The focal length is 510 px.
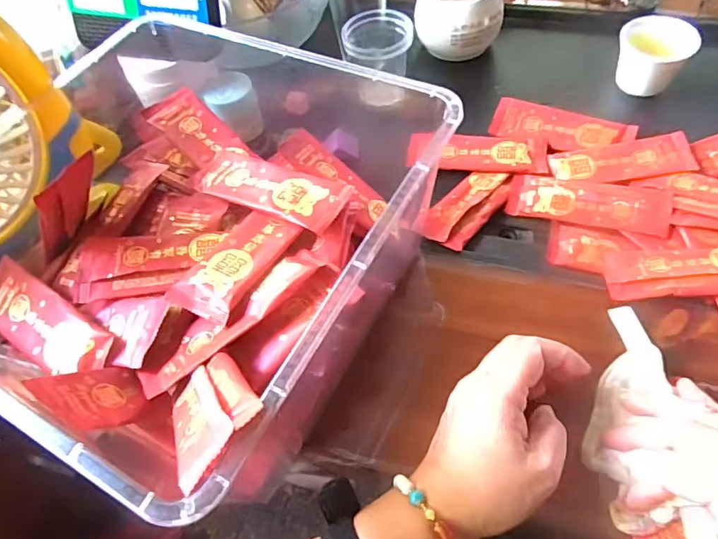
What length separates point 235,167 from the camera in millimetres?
419

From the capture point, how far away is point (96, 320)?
0.350 meters

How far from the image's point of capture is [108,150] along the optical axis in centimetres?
48.0

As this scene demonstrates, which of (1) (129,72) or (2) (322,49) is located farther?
(2) (322,49)

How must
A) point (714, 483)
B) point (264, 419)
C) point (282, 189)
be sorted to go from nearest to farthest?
point (264, 419) < point (714, 483) < point (282, 189)

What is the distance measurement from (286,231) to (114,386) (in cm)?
15.1

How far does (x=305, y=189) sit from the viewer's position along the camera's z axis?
380mm

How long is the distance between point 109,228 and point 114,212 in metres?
0.014

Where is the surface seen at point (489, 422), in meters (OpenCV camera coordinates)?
(0.076, 0.089, 0.293)

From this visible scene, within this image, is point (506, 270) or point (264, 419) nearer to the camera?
point (264, 419)

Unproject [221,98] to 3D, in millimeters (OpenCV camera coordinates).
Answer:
(-135, -169, 500)

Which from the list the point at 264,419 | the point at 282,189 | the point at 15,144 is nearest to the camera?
the point at 264,419

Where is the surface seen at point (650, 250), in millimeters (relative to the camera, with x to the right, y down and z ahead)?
(243, -16, 418)

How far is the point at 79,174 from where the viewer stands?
33.9 cm

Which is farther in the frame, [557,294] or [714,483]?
[557,294]

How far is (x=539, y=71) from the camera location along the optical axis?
0.605 meters

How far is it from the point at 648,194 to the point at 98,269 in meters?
0.457

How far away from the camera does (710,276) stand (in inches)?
15.35

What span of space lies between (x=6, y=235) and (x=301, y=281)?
29.4 cm

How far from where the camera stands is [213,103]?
1.625ft

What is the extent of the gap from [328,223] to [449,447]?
17.0 cm

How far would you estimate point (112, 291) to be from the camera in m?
0.357

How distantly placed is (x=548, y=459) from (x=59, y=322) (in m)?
0.335
